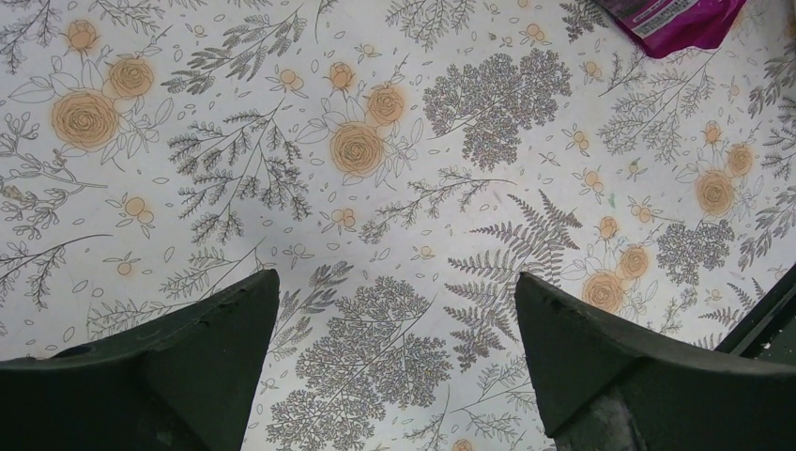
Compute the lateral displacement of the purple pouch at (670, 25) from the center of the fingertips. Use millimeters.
My estimate is 216 mm to the right.
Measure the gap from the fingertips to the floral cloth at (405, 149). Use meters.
0.179 m away.
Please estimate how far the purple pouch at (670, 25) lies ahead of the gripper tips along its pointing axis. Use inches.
9.6 in more.
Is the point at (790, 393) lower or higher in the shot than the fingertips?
The point at (790, 393) is lower in the shot.
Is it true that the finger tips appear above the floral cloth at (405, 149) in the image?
No.
